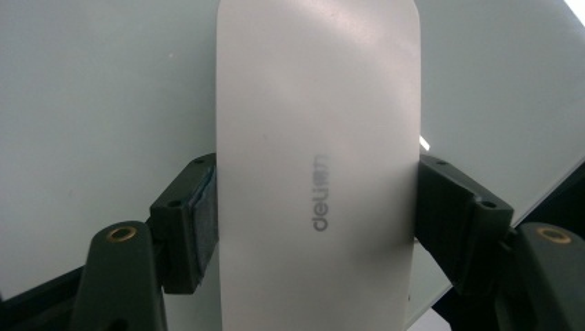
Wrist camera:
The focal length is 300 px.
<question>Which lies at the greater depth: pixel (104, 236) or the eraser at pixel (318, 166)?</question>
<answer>The eraser at pixel (318, 166) is the more distant one.</answer>
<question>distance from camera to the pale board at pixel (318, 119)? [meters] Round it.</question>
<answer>Roughly 0.09 meters.</answer>
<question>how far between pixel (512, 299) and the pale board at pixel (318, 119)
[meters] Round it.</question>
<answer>0.06 meters or so.</answer>
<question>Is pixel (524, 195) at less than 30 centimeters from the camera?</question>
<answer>yes</answer>
